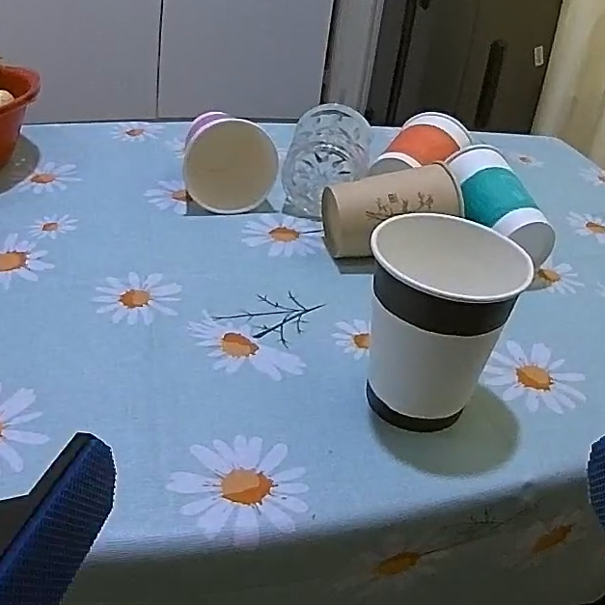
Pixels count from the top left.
Operator: To keep the black-banded paper cup at (429, 366) in view, which half of the photo should you cover, the right or left?
Robot: left
Operator: If a torch held at the camera lights two identical objects, which ends up lit more strongly, the black-banded paper cup at (429, 366) or the teal-banded cup at (494, 196)?
Robot: the black-banded paper cup
Operator: With +z pointing forward from the camera, does the teal-banded cup at (494, 196) have the greater z coordinate compared with the black-banded paper cup at (429, 366)?
Robot: yes
Operator: Would taping a card over the right half of the image leave the black-banded paper cup at (429, 366) mostly uncovered?
Robot: no
